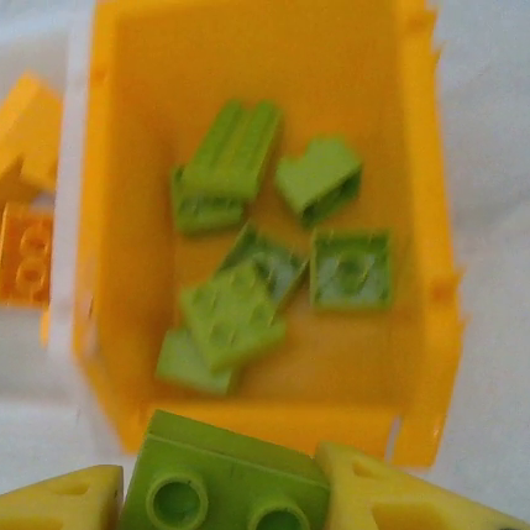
If the robot picked up the slightly green brick seen at (350, 262), it would carry it to the light green lego brick seen at (229, 311) by moving it to the left in the frame.
Relative to the light green lego brick seen at (229, 311), the orange-yellow bin seen at (345, 67) is, in the camera's directions, 5.2 cm right, 10.5 cm up and 2.5 cm forward.
In this shot, the vertical image direction of the slightly green brick seen at (350, 262) with respect to the orange-yellow bin seen at (345, 67) is down.
